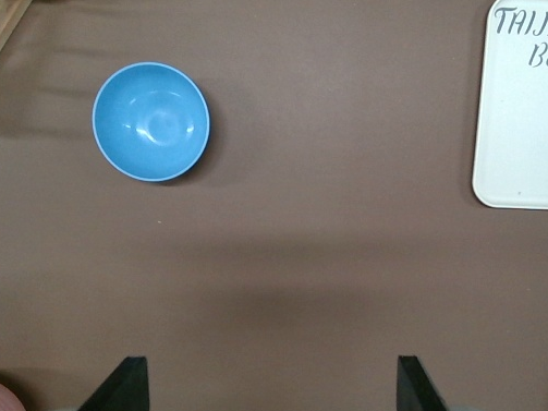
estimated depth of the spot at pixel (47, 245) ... 22.6 inches
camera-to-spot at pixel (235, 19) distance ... 20.6 inches
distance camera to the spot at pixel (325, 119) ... 21.0 inches
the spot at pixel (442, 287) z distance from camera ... 21.7 inches
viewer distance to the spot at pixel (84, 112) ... 21.6 inches
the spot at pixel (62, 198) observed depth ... 22.3 inches
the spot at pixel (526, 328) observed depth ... 21.7 inches
